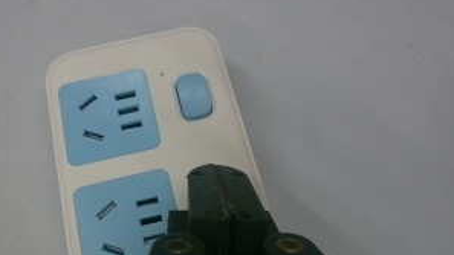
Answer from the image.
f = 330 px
### Say right or left: which way should the power strip move to be centred horizontally in this photo?
Right

### Hey, can you tell me if the blue switch is wider than 0.03 meters? Yes or no?
No

